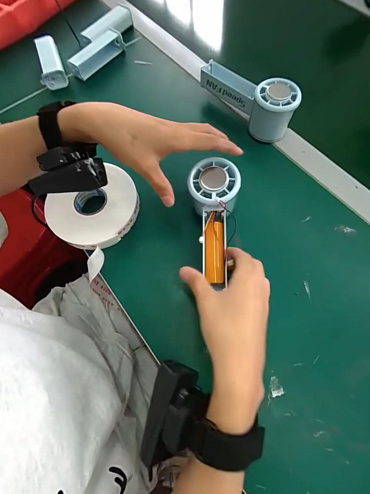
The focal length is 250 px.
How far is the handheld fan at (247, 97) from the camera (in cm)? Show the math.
Edges: (200, 78), (300, 104)
Real size ≈ 14.8 cm
Size in the image = √((300 − 200)² + (104 − 78)²) = 103 px
Depth = focal length × real size / size in the image = 250 × 14.8 / 103 = 35.9 cm
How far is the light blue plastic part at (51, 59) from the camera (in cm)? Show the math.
Edges: (40, 37), (57, 90)
Real size ≈ 9.7 cm
Size in the image = √((57 − 40)² + (90 − 37)²) = 56 px
Depth = focal length × real size / size in the image = 250 × 9.7 / 56 = 43.3 cm
